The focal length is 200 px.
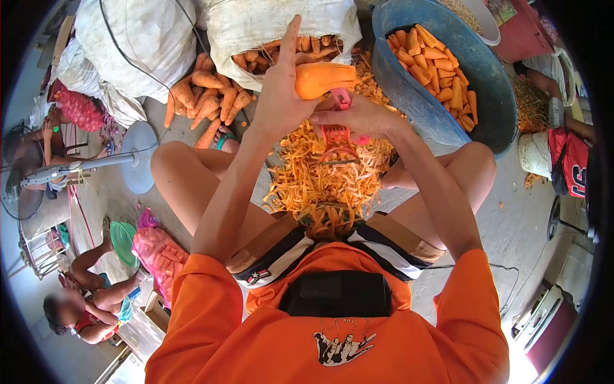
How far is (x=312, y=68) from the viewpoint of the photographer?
0.717ft

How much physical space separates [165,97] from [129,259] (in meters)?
1.172

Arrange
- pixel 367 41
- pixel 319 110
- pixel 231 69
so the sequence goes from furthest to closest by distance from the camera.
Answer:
pixel 367 41 > pixel 231 69 > pixel 319 110

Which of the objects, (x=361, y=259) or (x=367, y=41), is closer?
(x=361, y=259)

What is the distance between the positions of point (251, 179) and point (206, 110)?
0.617 metres

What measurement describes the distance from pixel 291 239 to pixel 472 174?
40.7 centimetres

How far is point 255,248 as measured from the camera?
1.222ft

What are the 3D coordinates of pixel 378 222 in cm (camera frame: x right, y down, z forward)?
(17.8, 6.7, 42.2)

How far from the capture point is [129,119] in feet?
2.531

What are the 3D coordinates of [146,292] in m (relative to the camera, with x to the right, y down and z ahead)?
(-1.224, 0.799, 1.074)

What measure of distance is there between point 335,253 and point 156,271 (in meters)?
0.984

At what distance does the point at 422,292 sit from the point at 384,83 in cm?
103.9

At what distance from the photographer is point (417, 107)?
0.565 metres

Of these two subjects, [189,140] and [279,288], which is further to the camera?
[189,140]

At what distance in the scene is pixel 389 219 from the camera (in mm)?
399

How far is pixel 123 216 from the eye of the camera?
98.5cm

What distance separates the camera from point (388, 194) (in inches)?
31.00

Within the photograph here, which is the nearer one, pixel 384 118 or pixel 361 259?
pixel 384 118

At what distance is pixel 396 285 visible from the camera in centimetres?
33.3

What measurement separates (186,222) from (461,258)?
0.486 m

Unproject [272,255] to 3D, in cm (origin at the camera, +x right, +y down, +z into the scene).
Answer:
(-5.5, 12.8, 38.6)

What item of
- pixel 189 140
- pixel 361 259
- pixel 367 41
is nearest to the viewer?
pixel 361 259

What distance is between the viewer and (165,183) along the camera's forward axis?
29.5 cm
